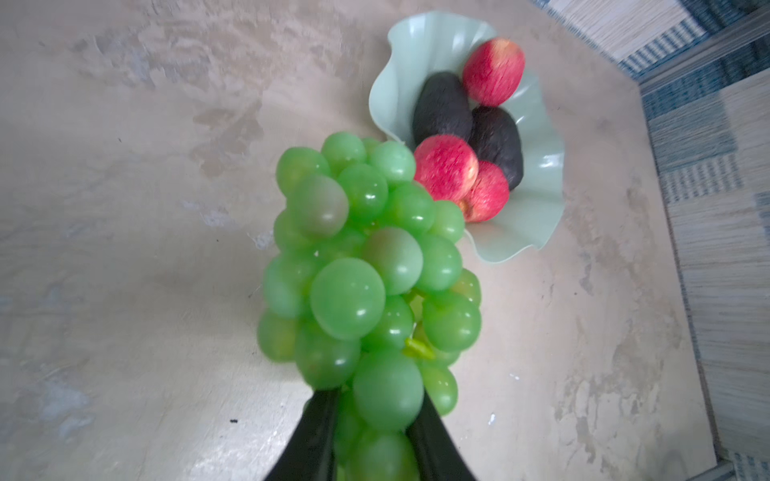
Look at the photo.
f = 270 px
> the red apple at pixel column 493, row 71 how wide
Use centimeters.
5.4
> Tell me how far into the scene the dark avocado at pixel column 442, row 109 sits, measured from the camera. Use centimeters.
25.3
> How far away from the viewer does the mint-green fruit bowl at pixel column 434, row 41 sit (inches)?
10.3
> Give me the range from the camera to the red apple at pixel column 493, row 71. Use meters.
0.251
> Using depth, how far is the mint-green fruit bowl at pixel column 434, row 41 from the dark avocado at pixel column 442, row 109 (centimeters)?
6.6
